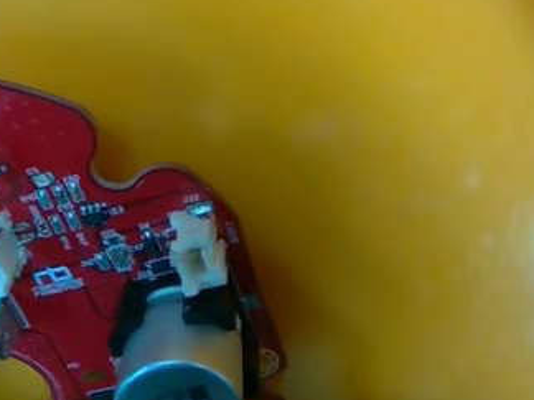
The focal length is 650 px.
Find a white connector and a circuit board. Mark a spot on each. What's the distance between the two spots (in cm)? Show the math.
White connector: pixel (198, 254), depth ≈ 9.2 cm
Circuit board: pixel (76, 251), depth ≈ 9.6 cm
Difference across the image ≈ 1.8 cm
Depth difference = 9.6 − 9.2 = 0.4 cm
Straight-line distance = √(difference across the image² + depth difference²) = √(1.8² + 0.4²) = 1.8 cm
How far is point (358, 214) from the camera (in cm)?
9.8
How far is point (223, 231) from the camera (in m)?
0.097
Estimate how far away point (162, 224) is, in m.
0.094
